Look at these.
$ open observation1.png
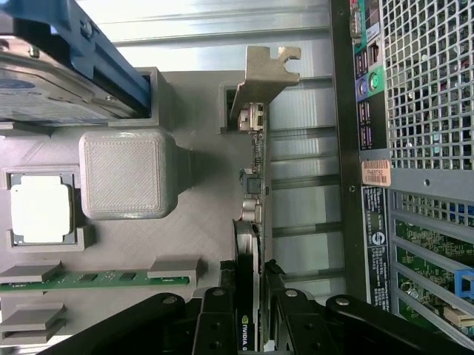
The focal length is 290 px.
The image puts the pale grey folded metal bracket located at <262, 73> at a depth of 0.11 meters.
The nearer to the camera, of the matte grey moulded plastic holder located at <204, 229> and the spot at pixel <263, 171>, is the spot at pixel <263, 171>.
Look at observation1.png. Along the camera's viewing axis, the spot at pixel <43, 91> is 0.12 meters out.
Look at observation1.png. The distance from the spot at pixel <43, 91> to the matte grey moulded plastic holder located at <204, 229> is 0.15 meters.
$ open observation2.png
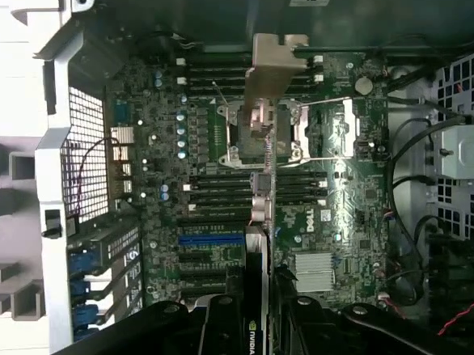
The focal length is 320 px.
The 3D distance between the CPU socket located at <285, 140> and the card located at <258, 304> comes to 0.24 meters.
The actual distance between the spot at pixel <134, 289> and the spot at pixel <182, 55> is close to 0.25 meters.
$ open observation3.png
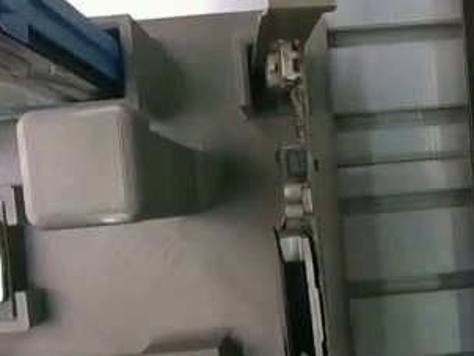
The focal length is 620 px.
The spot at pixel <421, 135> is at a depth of 0.29 meters.
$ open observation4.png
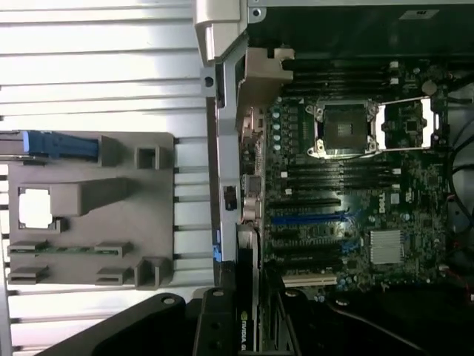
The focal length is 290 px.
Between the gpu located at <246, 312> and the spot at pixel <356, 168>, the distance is 0.30 meters.
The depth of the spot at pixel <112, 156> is 0.39 meters.
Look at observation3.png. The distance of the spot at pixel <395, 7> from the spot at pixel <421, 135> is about 0.06 meters.
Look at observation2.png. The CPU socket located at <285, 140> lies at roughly 0.36 meters from the camera.
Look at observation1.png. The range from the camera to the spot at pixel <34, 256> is 0.23 meters.
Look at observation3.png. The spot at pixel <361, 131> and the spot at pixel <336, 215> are 0.04 meters apart.
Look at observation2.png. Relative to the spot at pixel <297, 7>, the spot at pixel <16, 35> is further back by 0.12 meters.
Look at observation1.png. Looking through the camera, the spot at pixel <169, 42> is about 0.23 meters away.
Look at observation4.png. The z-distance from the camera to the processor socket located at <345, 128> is 0.38 meters.
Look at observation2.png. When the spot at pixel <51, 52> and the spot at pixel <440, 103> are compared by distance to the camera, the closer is the spot at pixel <51, 52>.
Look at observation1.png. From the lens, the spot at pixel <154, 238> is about 0.24 meters away.
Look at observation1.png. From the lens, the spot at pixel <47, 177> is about 0.22 meters away.
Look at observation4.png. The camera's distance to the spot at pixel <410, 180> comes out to 0.39 meters.
